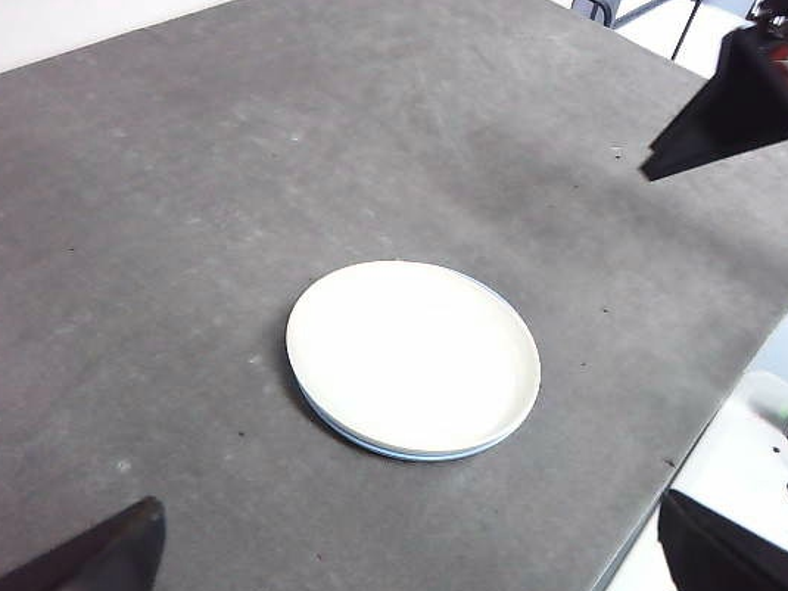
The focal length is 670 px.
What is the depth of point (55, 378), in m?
0.50
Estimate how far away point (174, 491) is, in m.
0.45
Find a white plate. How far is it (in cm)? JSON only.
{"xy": [411, 357], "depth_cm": 54.6}
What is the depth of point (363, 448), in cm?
49.7
